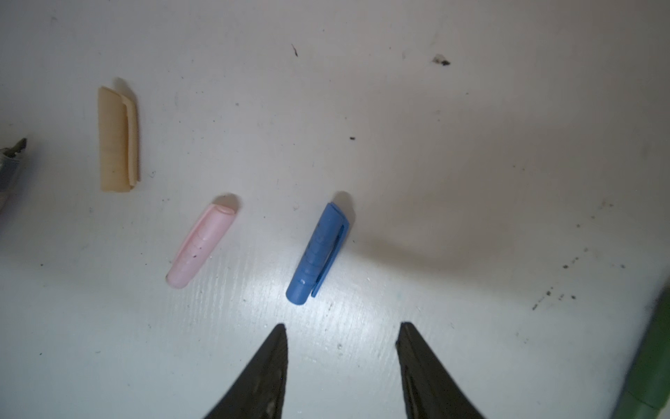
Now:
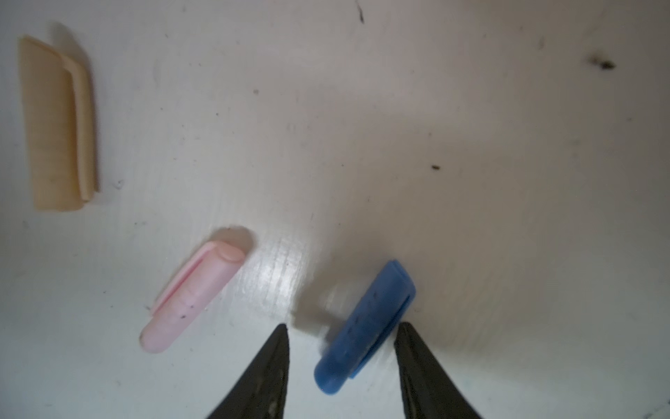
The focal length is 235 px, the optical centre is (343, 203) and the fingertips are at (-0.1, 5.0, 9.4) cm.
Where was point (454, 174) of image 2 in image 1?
[365, 141]
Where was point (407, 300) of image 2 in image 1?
[342, 229]
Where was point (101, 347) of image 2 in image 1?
[138, 294]
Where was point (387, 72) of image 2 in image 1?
[315, 83]
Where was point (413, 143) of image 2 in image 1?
[336, 124]
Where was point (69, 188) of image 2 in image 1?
[122, 177]
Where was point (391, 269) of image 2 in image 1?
[329, 208]
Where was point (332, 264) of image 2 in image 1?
[293, 213]
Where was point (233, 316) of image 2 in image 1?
[229, 262]
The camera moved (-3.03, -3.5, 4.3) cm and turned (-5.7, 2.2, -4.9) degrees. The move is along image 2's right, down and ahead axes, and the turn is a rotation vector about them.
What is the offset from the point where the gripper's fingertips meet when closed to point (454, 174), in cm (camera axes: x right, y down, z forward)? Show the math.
Same point in image 1: (365, 141)
Lens distortion: small
Without the rotation = (365, 141) rotated by (5.7, -2.2, 4.9) degrees = (363, 117)
Disparity in x = 363 - 454 = -91 px
Pixels from centre = 363 - 343 = 20 px
Depth = (focal length * move right - pixels from centre * move ahead) / disparity = (235 * (-3.03) - 20 * 4.3) / (-91) = (-712.05 - 86) / (-91) = -798.05 / (-91) = 8.8 cm
Right of the camera = (x - centre x) * depth / focal length = (454 - 343) * 8.8 / 235 = 4.2 cm
Down from the camera = (y - centre y) * depth / focal length = (174 - 203) * 8.8 / 235 = -1.1 cm
From the fingertips = (right, down, depth) - fingertips = (4.2, -1.1, 8.8) - (-0.1, 5.0, 9.4) = (4.3, -6.1, -0.6) cm
Between the fingers? no
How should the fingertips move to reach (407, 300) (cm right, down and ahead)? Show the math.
Same point in image 1: (342, 229)
Lens distortion: small
Without the rotation = (342, 229) rotated by (5.7, -2.2, 4.9) degrees = (332, 205)
Disparity in y = 205 - 300 = -95 px
Pixels from centre = 205 - 203 = 2 px
Depth = (focal length * move down - pixels from centre * move ahead) / disparity = (235 * (-3.5) - 2 * 4.3) / (-95) = (-822.5 - 8.6) / (-95) = -831.1 / (-95) = 8.7 cm
Right of the camera ~ 2.4 cm
Down from the camera ~ 3.4 cm
From the fingertips = (right, down, depth) - fingertips = (2.4, 3.4, 8.7) - (-0.1, 5.0, 9.4) = (2.5, -1.6, -0.7) cm
Between the fingers? maybe
